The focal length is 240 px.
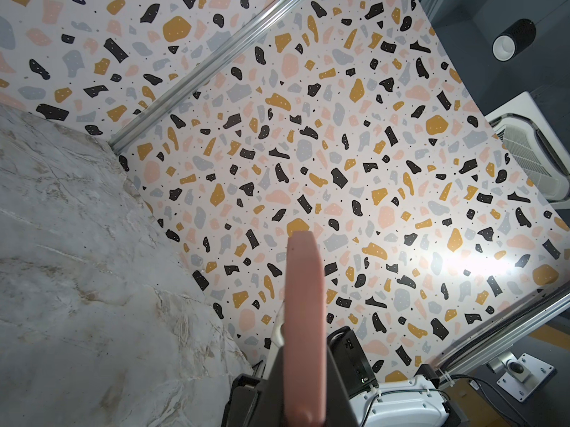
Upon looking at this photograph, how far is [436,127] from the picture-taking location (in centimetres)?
69.1

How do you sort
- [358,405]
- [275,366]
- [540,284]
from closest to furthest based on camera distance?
[275,366] < [358,405] < [540,284]

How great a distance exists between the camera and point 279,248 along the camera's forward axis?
2.334 ft

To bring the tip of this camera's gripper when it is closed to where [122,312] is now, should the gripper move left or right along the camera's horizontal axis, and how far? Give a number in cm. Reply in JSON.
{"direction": "left", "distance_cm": 27.9}

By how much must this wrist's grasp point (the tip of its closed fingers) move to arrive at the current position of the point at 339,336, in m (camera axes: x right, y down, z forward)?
(0.063, 0.090, 0.200)

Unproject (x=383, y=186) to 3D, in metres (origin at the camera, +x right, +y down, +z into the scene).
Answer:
(0.294, -0.072, 0.696)

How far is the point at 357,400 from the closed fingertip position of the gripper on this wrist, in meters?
0.321

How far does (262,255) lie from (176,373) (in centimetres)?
34.4

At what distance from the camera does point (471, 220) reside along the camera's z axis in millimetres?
667

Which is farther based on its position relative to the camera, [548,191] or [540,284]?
[548,191]

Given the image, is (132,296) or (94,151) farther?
(94,151)

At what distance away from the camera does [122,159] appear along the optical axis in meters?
0.758

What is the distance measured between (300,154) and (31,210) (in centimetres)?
56.1

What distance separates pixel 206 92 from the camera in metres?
0.732

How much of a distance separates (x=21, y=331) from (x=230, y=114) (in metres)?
0.606

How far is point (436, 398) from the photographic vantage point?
356mm

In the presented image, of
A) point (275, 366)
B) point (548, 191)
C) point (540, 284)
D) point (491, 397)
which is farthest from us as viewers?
point (548, 191)

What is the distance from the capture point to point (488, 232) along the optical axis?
0.658 meters

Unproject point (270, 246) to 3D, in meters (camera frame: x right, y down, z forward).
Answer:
(-0.041, 0.094, 0.714)

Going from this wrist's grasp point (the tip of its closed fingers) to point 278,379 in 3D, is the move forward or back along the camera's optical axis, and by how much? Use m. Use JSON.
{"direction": "back", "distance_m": 0.020}

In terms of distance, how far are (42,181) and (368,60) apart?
79.5 centimetres

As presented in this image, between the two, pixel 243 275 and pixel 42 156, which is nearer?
pixel 42 156

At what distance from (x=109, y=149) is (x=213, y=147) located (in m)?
0.263

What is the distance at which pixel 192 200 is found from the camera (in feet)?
2.416

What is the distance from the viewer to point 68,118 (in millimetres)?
608

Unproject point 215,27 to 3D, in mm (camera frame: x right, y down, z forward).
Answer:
(-171, -436, 639)

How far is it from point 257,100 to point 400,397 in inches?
28.78
